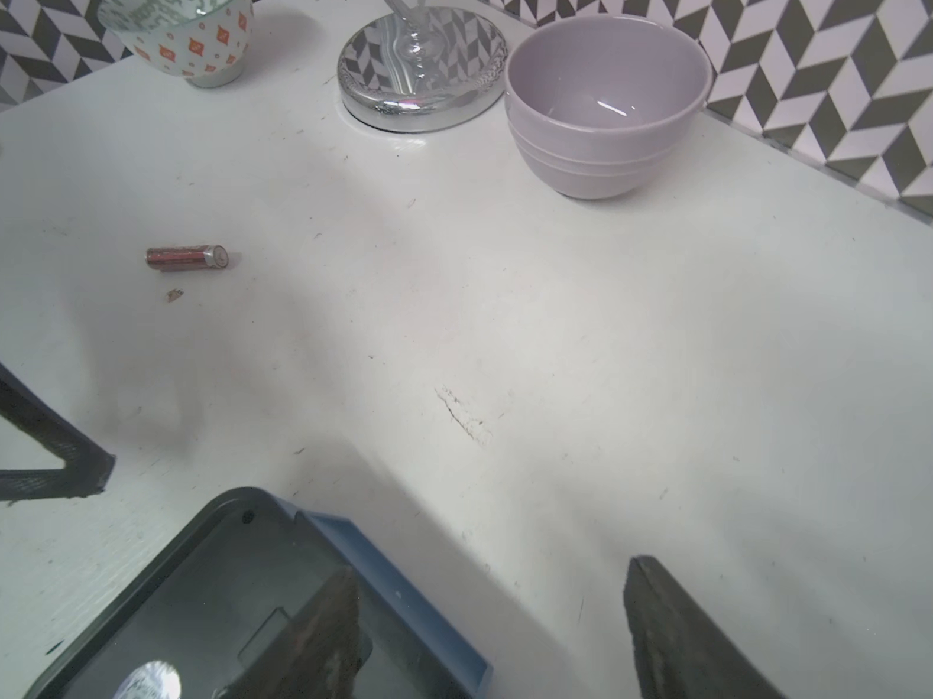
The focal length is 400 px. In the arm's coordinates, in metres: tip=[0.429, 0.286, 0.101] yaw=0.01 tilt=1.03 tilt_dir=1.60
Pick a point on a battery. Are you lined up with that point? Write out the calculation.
Battery: pixel (185, 257)
Where the gripper would land if lowered straight down: (458, 600)
Error right in the picture ≈ -0.187 m
Error up in the picture ≈ 0.188 m
Picture right, in the arm's axes = (cos(yaw), sin(yaw)) = (cos(0.01), sin(0.01)) = (1.000, 0.010)
Picture up, in the arm's axes = (-sin(yaw), cos(yaw)) = (-0.010, 1.000)
Move = error right × picture right + error up × picture up = -0.187 × (1.000, 0.010) + 0.188 × (-0.010, 1.000) = (-0.189, 0.186) m
New position = tip + move = (0.429, 0.286) + (-0.189, 0.186) = (0.240, 0.472) m
Distance to move = √((-0.189)² + 0.186²) = 0.265 m
Lined up (within 0.02 m)? 0.265 ≥ 0.02, so no
